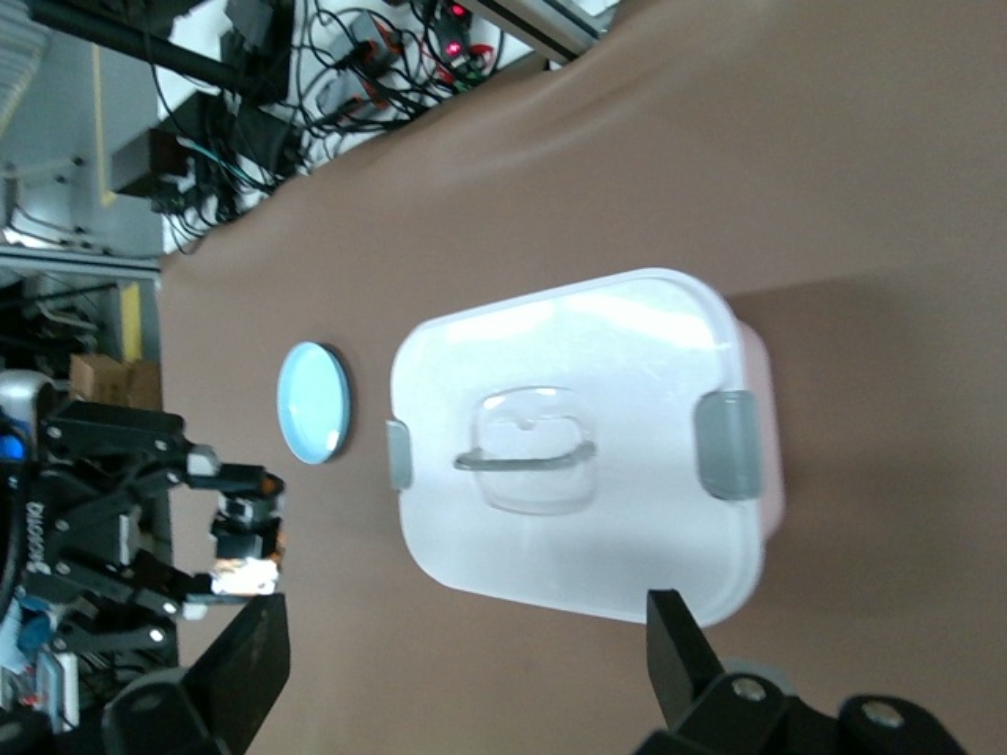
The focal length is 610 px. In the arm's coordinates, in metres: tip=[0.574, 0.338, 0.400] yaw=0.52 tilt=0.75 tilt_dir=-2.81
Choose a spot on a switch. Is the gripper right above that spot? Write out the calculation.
Switch: pixel (249, 543)
Spot straight below the gripper: (847, 456)
Error right in the image ≈ -0.269 m
Error up in the image ≈ -0.042 m
Image right, in the arm's axes = (cos(yaw), sin(yaw)) = (cos(0.52), sin(0.52)) = (0.868, 0.497)
Image up, in the arm's axes = (-sin(yaw), cos(yaw)) = (-0.497, 0.868)
Move = error right × image right + error up × image up = -0.269 × (0.868, 0.497) + (-0.042) × (-0.497, 0.868) = (-0.213, -0.170) m
Goal = tip + move = (0.574, 0.338) + (-0.213, -0.170) = (0.361, 0.168) m
Length of the move = √((-0.213)² + (-0.170)²) = 0.273 m
Lined up (within 0.02 m)? 0.273 ≥ 0.02, so no
